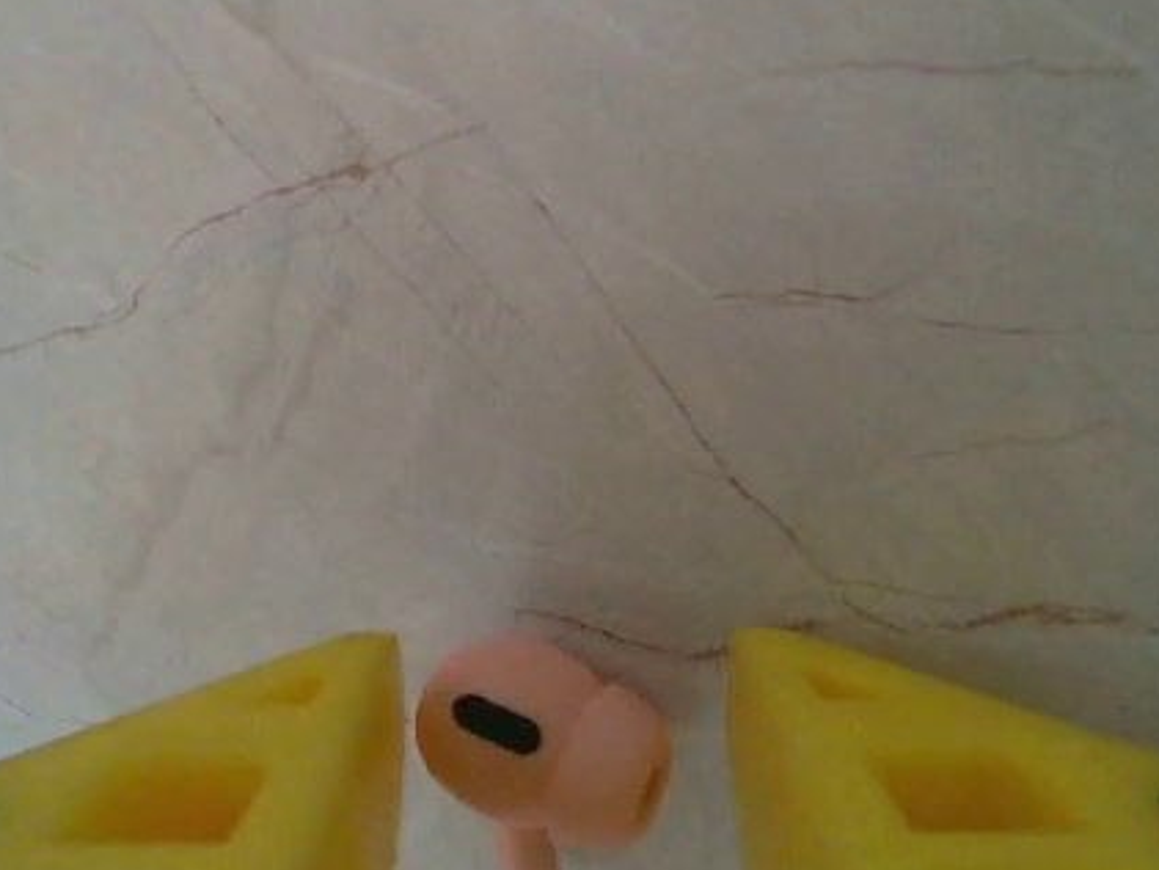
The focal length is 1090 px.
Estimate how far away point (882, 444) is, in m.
0.08
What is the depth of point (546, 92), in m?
0.09
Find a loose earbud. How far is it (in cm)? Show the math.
Location: (540, 736)
Opposite edges: (429, 680), (617, 845)
Apparent span = sqrt((617 - 429)^2 + (845 - 680)^2) = 250 px
True span ≈ 2.2 cm
Depth = focal length * true span / apparent span = 1090 * 2.2 / 250 = 9.6 cm
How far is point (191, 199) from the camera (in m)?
0.11
